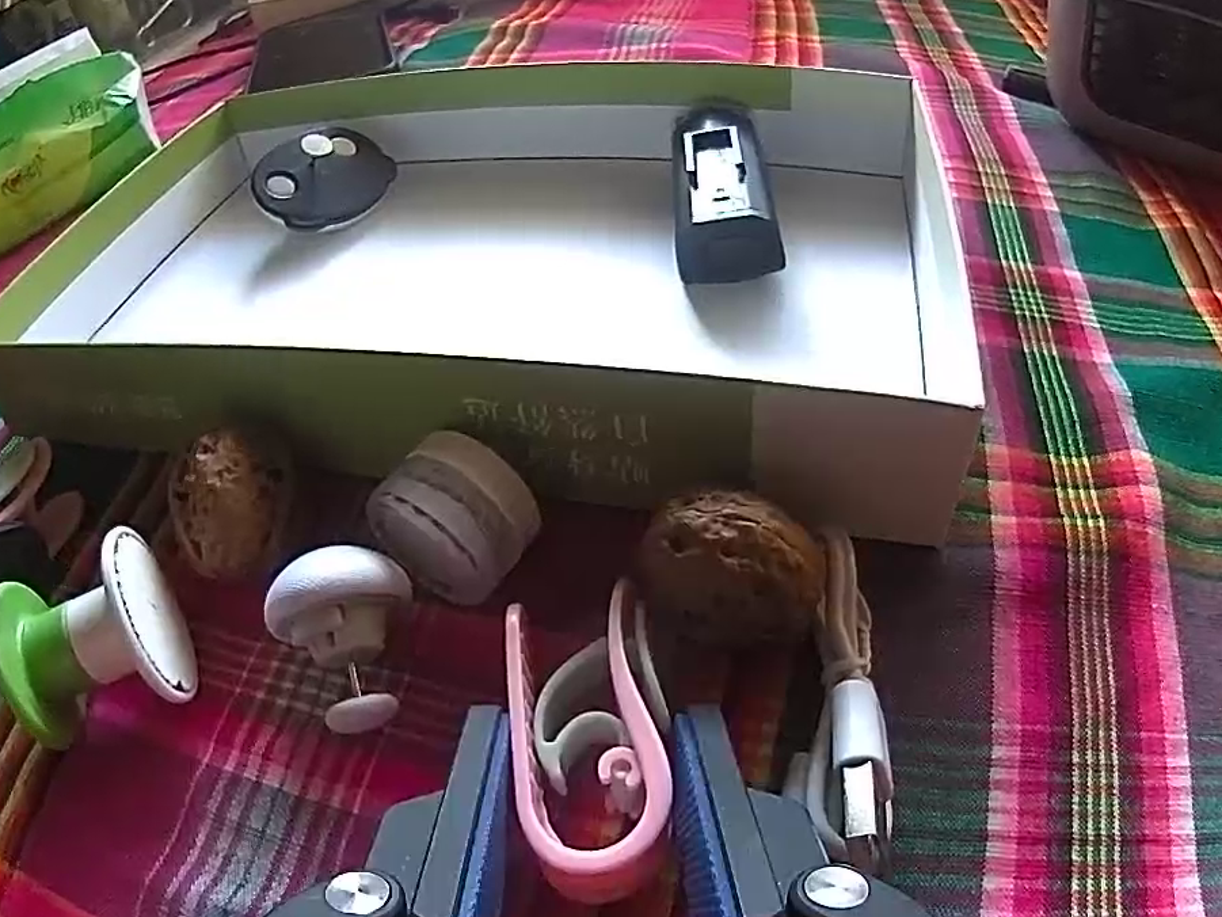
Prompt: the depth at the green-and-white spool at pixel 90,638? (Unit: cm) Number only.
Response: 12.5

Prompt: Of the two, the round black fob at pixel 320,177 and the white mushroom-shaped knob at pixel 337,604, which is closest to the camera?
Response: white mushroom-shaped knob

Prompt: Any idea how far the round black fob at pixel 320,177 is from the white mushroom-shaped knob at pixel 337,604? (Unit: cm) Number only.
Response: 16.9

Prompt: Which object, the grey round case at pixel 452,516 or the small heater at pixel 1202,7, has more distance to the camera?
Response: small heater

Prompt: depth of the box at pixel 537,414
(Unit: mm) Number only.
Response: 145

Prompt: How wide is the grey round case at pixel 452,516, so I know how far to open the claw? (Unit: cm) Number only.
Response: 2.7

